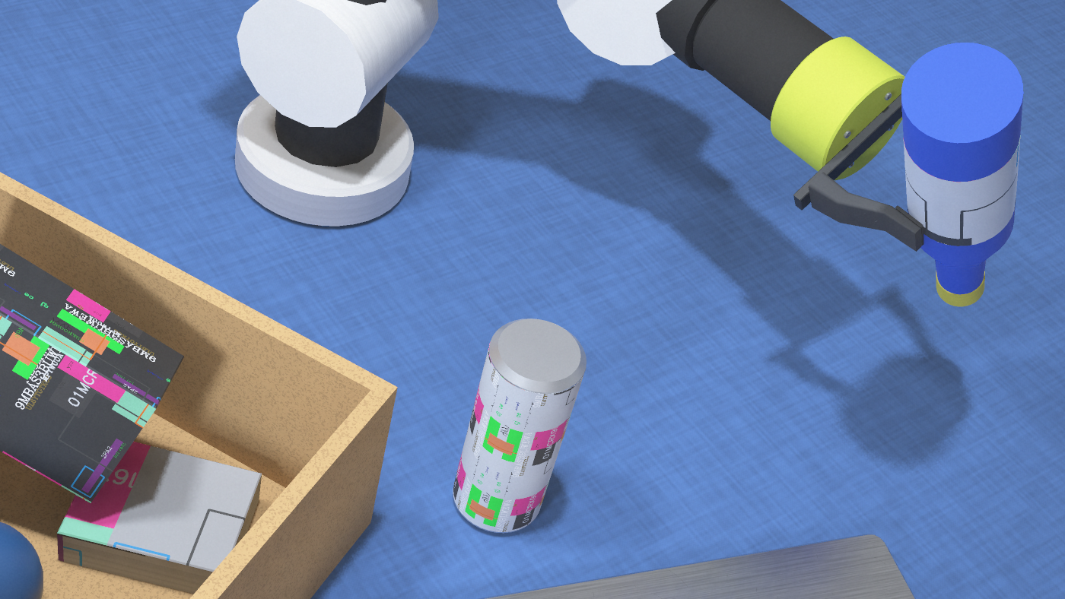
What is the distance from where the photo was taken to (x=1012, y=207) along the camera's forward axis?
0.865m

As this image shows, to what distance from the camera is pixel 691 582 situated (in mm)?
884

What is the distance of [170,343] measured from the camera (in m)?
0.857

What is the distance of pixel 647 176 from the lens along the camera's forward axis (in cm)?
115.1

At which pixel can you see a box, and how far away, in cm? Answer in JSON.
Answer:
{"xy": [161, 518], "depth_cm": 82.5}

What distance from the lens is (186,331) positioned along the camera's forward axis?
0.843m

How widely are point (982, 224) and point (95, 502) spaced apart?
1.660 ft

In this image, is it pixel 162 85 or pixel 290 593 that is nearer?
pixel 290 593

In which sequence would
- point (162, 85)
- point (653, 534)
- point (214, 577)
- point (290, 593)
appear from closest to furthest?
point (214, 577)
point (290, 593)
point (653, 534)
point (162, 85)

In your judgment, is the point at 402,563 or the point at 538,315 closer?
the point at 402,563

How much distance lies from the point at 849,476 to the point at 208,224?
0.452 meters

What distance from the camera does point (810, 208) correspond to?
116.2 centimetres

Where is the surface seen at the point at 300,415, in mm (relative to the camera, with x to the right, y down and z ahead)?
(-127, 63, 839)

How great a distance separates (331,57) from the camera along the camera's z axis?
3.118ft

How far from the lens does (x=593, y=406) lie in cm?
98.1

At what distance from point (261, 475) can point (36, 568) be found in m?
0.137

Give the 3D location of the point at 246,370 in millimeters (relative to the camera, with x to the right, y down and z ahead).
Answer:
(-156, 39, 838)

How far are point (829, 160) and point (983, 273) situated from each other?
0.134m
